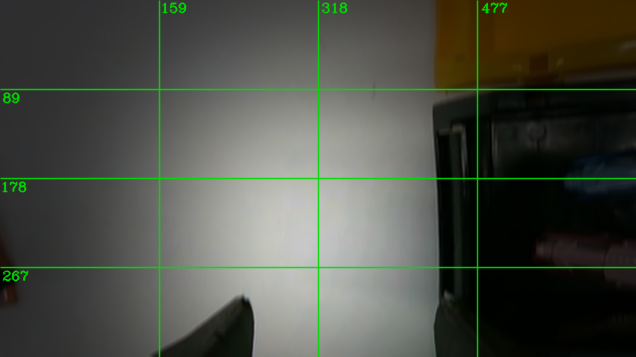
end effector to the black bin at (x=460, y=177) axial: 10.8 cm
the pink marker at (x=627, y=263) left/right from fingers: 14.3 cm right
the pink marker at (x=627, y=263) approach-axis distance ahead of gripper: 7.4 cm
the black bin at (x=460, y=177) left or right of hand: right
